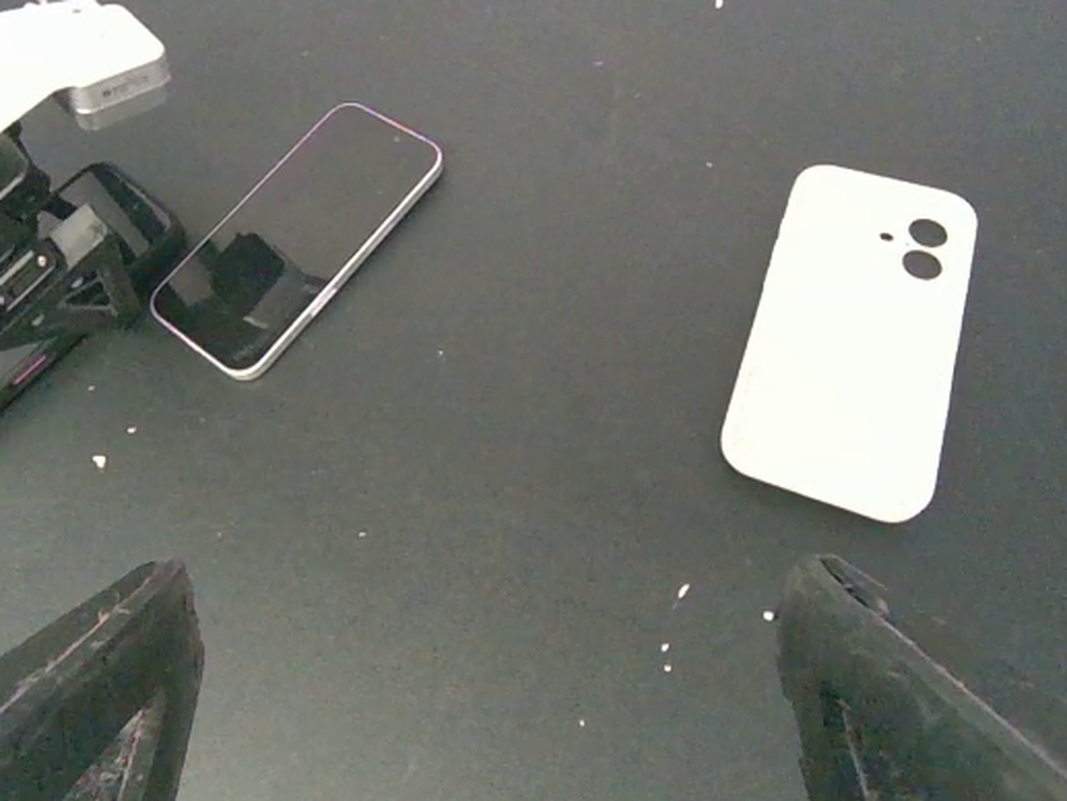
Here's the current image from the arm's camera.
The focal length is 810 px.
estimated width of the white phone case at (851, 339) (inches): 3.1
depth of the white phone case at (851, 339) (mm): 329
